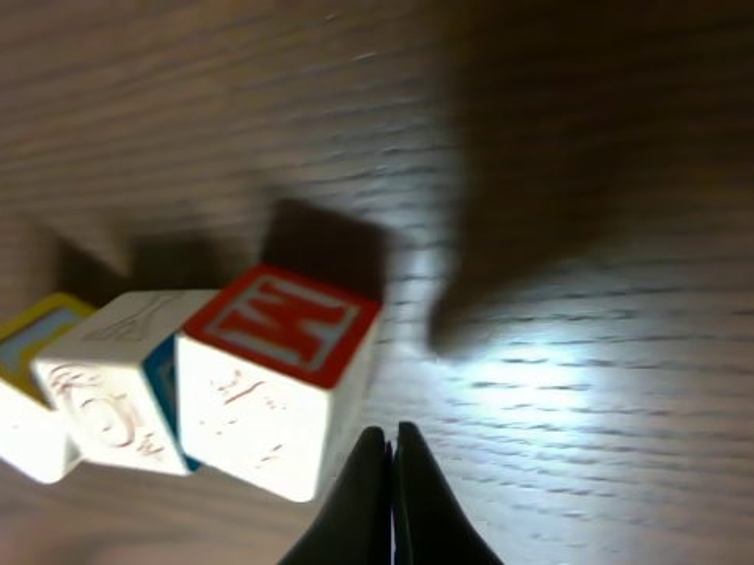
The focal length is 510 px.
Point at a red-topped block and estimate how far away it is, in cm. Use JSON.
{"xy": [277, 339], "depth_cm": 9.2}
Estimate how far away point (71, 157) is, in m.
0.116
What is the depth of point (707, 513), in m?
0.106
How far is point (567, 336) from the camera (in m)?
0.098
